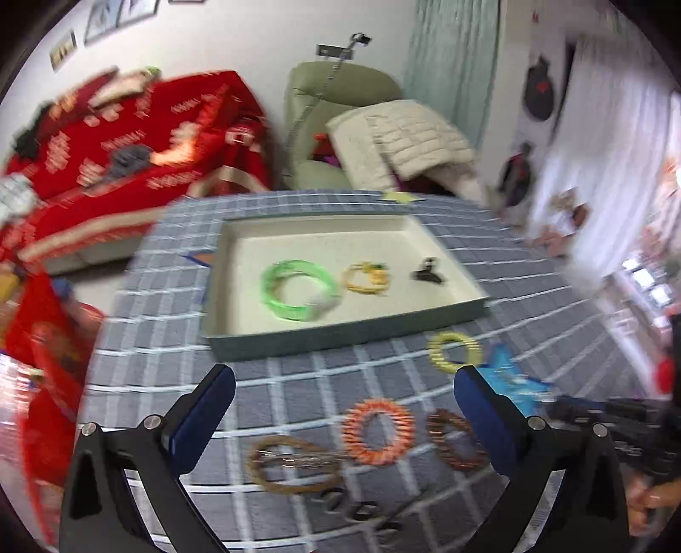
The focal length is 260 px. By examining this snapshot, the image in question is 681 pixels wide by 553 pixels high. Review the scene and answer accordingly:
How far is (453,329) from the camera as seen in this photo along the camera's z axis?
0.320 m

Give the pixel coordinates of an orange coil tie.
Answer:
(358, 429)

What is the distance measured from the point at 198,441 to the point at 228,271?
33.0 centimetres

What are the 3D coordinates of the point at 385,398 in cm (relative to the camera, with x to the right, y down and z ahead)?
(4.1, 10.2, 23.4)

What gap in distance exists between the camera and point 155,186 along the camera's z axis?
730 millimetres

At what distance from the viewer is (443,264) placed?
0.385 metres

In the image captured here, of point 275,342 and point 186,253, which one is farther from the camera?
point 186,253

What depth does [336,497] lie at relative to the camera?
152mm

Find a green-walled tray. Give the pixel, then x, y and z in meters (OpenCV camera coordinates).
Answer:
(344, 340), at (0.001, 0.051, 0.264)

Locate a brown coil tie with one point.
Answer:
(442, 437)

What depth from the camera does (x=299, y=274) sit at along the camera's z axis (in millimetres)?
368

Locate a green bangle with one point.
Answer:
[270, 287]

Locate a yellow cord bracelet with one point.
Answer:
(354, 280)

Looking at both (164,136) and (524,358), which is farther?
(164,136)

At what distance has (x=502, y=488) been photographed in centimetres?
15.1

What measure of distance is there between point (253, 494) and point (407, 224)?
47.1 cm

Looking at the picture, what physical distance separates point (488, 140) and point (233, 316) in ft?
5.270

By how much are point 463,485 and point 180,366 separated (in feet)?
0.952

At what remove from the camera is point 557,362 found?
0.938 feet

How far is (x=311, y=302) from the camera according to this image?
320mm

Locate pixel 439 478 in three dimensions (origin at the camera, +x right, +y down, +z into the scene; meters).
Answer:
(0.081, 0.156, 0.167)

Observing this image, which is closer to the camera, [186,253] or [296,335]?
[296,335]

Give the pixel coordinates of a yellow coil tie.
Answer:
(434, 353)
